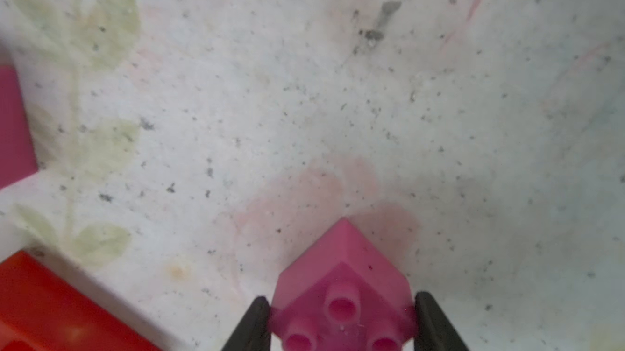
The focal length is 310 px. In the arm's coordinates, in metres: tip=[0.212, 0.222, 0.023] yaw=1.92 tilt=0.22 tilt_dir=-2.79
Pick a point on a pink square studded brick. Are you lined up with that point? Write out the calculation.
Pink square studded brick: at (343, 297)
Spot straight below the gripper: (339, 313)
Gap right in the image ≈ 0.000 m
Gap up in the image ≈ 0.016 m
Image right, in the arm's axes = (cos(yaw), sin(yaw)) = (cos(1.92), sin(1.92)) = (-0.342, 0.940)
Image up, in the arm's axes = (-sin(yaw), cos(yaw)) = (-0.940, -0.342)
Move = gap right · image right + gap up · image up = 0.000 · (-0.342, 0.940) + 0.016 · (-0.940, -0.342) = (-0.015, -0.005) m
New position = tip + move = (0.212, 0.222) + (-0.015, -0.005) = (0.197, 0.217) m
Length of the move = √((-0.015)² + (-0.005)²) = 0.016 m
Lined up (within 0.02 m)? 0.016 < 0.02, so yes
